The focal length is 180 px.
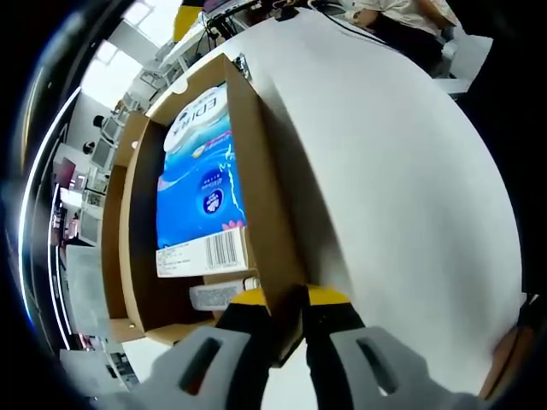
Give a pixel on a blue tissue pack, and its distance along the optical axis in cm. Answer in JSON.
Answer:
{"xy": [201, 192], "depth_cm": 14.1}

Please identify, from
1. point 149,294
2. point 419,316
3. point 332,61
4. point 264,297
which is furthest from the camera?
point 332,61

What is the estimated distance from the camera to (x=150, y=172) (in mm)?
185

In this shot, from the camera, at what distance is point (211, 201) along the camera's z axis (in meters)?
0.134

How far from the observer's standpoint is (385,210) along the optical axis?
139mm

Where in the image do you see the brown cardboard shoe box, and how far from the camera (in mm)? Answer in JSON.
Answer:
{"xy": [256, 171], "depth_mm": 120}

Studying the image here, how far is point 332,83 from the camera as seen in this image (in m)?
0.188

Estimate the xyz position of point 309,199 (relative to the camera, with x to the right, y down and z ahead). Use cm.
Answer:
(2.3, -0.7, 16.8)

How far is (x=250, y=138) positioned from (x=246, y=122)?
0.017 metres

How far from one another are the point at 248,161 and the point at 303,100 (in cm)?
14.5

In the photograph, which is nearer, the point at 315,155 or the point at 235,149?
the point at 235,149

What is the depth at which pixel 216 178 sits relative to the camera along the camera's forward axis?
137mm

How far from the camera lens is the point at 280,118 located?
8.05 inches

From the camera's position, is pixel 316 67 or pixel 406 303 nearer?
pixel 406 303

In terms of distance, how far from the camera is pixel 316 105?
0.189 meters

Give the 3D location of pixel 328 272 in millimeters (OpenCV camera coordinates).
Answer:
(38, 56, 147)

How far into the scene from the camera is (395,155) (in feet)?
0.471

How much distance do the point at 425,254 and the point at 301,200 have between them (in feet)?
0.418

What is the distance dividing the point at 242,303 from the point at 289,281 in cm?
3.6
